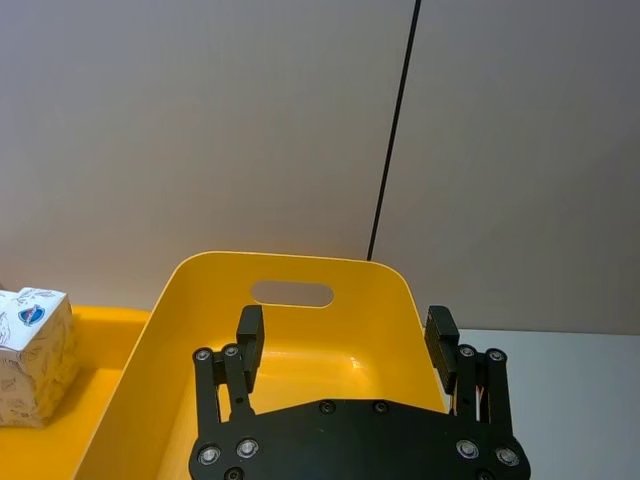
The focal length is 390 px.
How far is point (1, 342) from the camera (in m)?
0.269
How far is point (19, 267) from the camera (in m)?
0.401
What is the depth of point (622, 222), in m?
0.384
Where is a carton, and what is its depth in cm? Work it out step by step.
Location: (38, 364)
Opposite edges: (38, 426), (39, 289)
Size in pixels = √((39 - 38)² + (426 - 289)²) = 137 px
True size ≈ 11.2 cm
Depth = focal length × true size / size in pixels = 390 × 11.2 / 137 = 31.9 cm
